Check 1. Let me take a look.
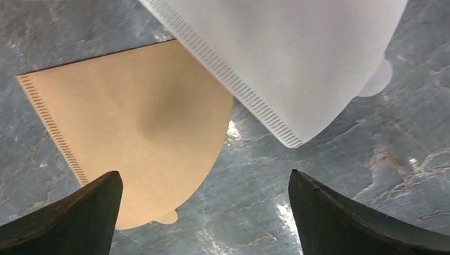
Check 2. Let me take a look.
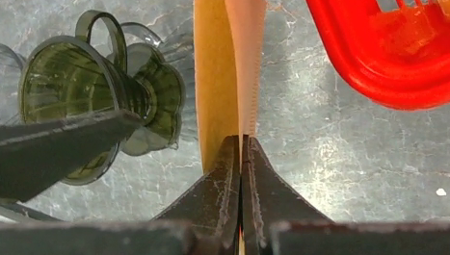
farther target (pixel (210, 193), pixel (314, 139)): pixel (314, 139)
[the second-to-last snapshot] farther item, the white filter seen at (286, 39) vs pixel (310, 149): pixel (310, 149)
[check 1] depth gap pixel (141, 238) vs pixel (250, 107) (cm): 6
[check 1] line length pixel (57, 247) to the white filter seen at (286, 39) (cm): 11
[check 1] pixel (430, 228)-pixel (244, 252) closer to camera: pixel (430, 228)
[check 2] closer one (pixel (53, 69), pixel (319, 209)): pixel (53, 69)
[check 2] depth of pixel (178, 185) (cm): 48
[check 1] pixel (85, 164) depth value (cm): 19
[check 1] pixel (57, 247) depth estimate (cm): 8
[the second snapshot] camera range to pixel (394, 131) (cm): 35
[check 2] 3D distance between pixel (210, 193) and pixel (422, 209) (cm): 31
